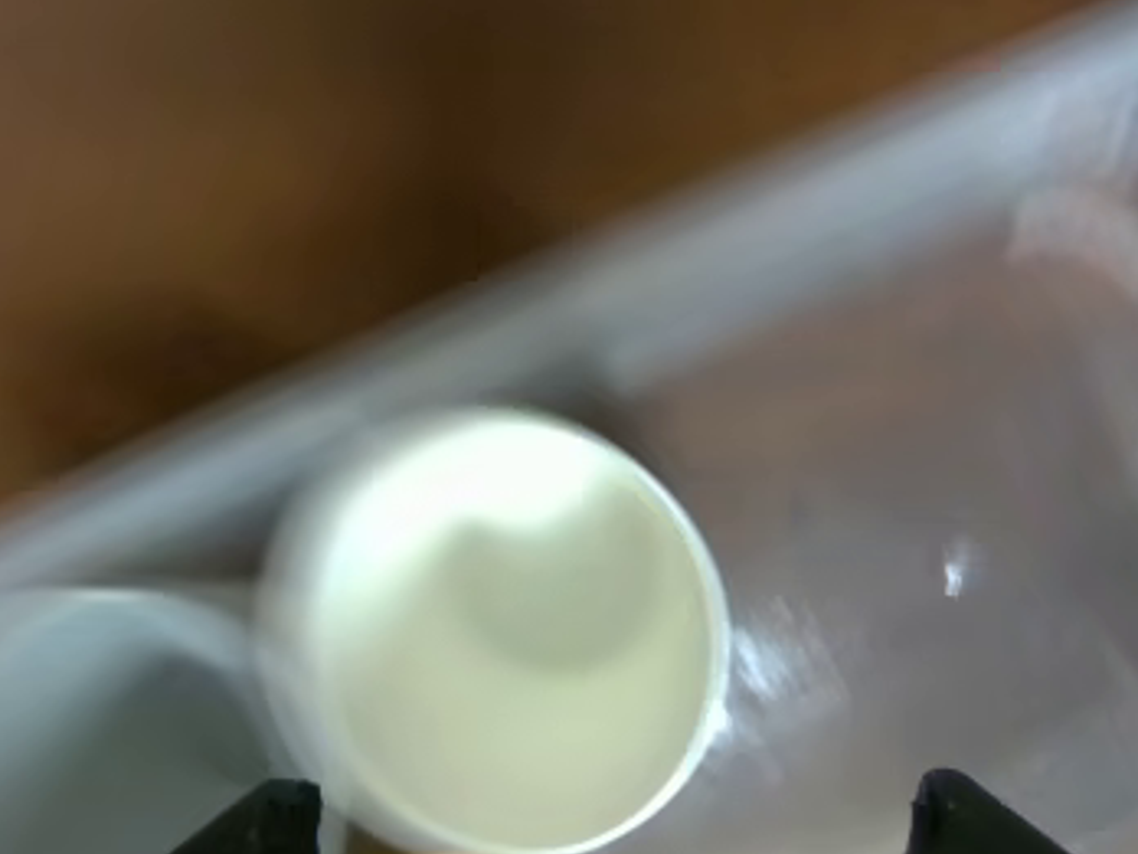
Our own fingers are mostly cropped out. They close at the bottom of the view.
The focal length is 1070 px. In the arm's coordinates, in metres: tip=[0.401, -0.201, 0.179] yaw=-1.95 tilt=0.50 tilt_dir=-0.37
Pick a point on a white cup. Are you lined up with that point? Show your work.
White cup: pixel (492, 580)
Where the gripper would land: (588, 654)
Offset right in the image ≈ -0.018 m
Offset up in the image ≈ 0.013 m
Image right, in the arm's axes = (cos(yaw), sin(yaw)) = (cos(-1.95), sin(-1.95)) = (-0.370, -0.929)
Image up, in the arm's axes = (-sin(yaw), cos(yaw)) = (0.929, -0.370)
Move = offset right * image right + offset up * image up = -0.018 * (-0.370, -0.929) + 0.013 * (0.929, -0.370) = (0.019, 0.012) m
Target = tip + move = (0.401, -0.201) + (0.019, 0.012) = (0.420, -0.189) m
Distance to move = sqrt(0.019^2 + 0.012^2) = 0.022 m
Lined up (within 0.02 m)? 0.022 >= 0.02, so no
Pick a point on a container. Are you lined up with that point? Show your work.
Container: pixel (1110, 374)
Where the gripper would land: (588, 654)
Offset right in the image ≈ 0.136 m
Offset up in the image ≈ 0.063 m
Image right, in the arm's axes = (cos(yaw), sin(yaw)) = (cos(-1.95), sin(-1.95)) = (-0.370, -0.929)
Image up, in the arm's axes = (-sin(yaw), cos(yaw)) = (0.929, -0.370)
Move = offset right * image right + offset up * image up = 0.136 * (-0.370, -0.929) + 0.063 * (0.929, -0.370) = (0.008, -0.150) m
Target = tip + move = (0.401, -0.201) + (0.008, -0.150) = (0.409, -0.351) m
Distance to move = sqrt(0.008^2 + (-0.150)^2) = 0.150 m
Lined up (within 0.02 m)? 0.150 >= 0.02, so no
